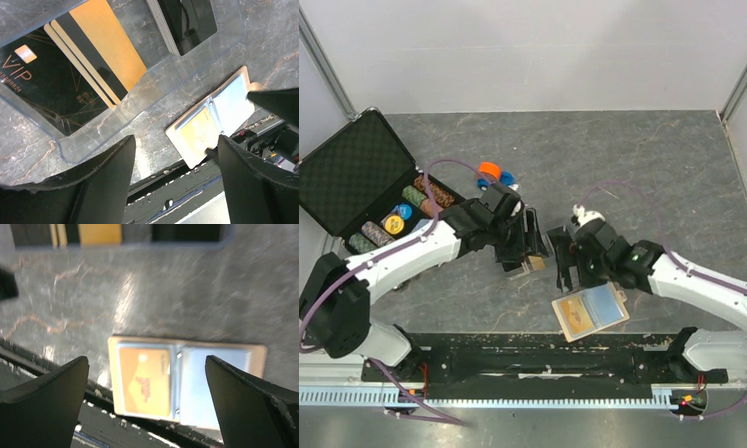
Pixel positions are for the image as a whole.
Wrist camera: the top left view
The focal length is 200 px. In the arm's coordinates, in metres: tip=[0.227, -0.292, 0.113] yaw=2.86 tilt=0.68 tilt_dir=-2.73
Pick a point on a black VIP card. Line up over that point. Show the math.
Black VIP card: pixel (23, 88)
Where the gripper would land: (127, 94)
Error right in the image ≈ -0.087 m
Error up in the image ≈ 0.032 m
Image right, in the arm's axes = (cos(yaw), sin(yaw)) = (cos(2.86), sin(2.86)) = (-0.961, 0.278)
Image up, in the arm's axes = (-sin(yaw), cos(yaw)) = (-0.278, -0.961)
Move = error right * image right + error up * image up = -0.087 * (-0.961, 0.278) + 0.032 * (-0.278, -0.961) = (0.075, -0.055) m
Target = tip + move = (0.227, -0.292) + (0.075, -0.055) = (0.302, -0.347) m
Distance to move = sqrt(0.075^2 + (-0.055)^2) = 0.093 m
Lined up to begin with (within 0.02 m)? 0.093 >= 0.02, so no
